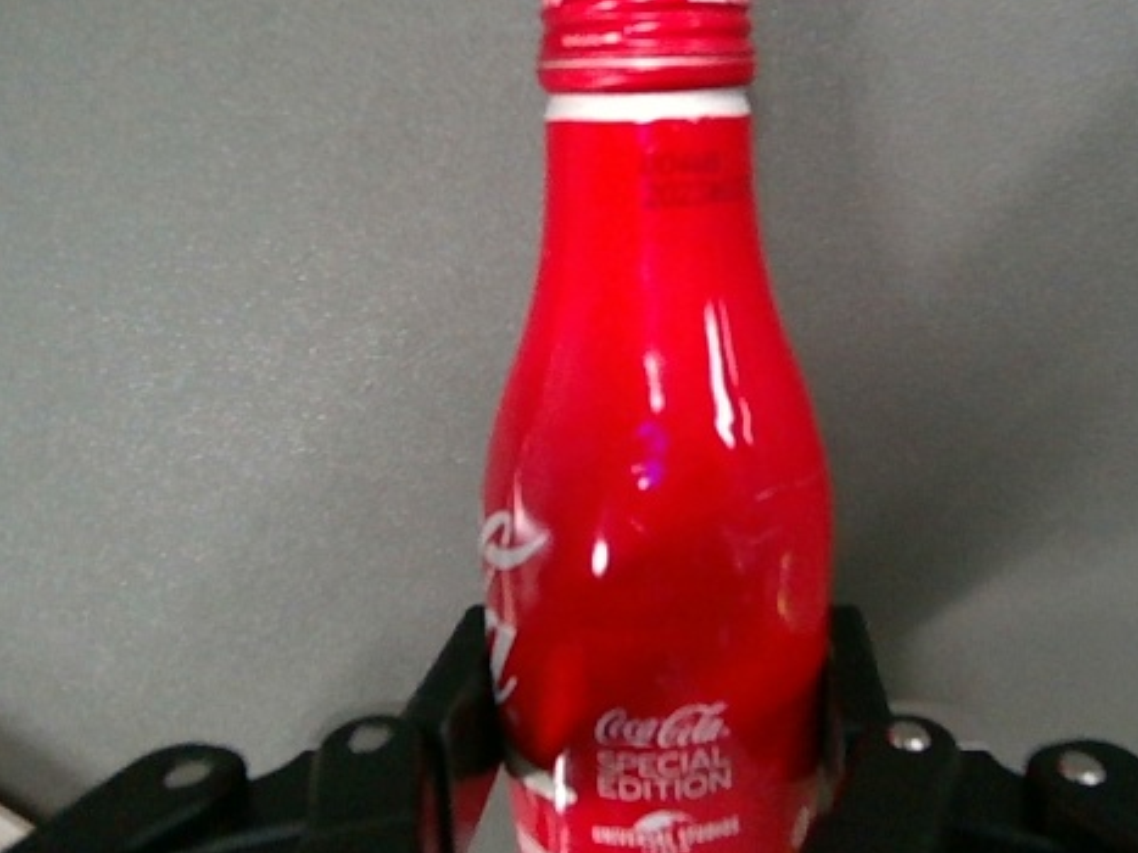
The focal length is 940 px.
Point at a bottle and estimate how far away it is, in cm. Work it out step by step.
Position in the image: (659, 478)
Opposite edges: (495, 422), (815, 422)
Size in the image = 815 − 495 = 320 px
True size ≈ 4.3 cm
Distance = focal length × true size ÷ size in the image = 940 × 4.3 ÷ 320 = 12.6 cm
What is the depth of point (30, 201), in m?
0.15
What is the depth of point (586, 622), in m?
0.12
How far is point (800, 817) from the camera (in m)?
0.13
